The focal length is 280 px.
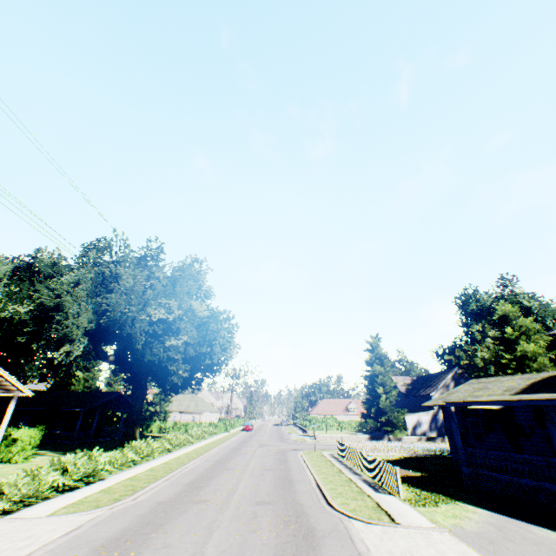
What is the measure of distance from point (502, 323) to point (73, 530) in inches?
1588

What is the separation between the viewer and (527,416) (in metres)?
17.2

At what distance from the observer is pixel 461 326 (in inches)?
2271

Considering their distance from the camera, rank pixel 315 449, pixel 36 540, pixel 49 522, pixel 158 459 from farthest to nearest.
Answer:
pixel 315 449 → pixel 158 459 → pixel 49 522 → pixel 36 540

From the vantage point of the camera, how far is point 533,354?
95.8 feet

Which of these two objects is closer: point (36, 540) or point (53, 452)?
point (36, 540)

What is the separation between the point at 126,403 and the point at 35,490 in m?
32.5

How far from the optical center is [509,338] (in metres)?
30.8

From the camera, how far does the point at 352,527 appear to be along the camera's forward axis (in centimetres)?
977

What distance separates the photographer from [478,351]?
4234 cm

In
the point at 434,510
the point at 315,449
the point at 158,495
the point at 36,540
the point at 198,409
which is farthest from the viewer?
the point at 198,409

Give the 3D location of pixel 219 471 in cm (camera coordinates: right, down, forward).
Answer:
(-393, 1296, 1864)

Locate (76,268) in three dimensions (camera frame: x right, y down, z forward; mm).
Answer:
(-22478, -1015, 30938)

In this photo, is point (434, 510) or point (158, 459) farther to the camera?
point (158, 459)

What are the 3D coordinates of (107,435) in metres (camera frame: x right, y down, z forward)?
(-25.12, 23.20, 40.91)

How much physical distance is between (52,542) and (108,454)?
10787mm

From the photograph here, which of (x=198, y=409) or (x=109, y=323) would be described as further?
(x=198, y=409)

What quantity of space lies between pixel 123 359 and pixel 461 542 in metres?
27.2

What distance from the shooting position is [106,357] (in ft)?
99.6

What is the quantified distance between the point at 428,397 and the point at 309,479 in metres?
39.5

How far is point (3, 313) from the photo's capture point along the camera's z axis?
118 ft

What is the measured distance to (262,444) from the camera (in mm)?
34750

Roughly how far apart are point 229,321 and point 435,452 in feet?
80.0
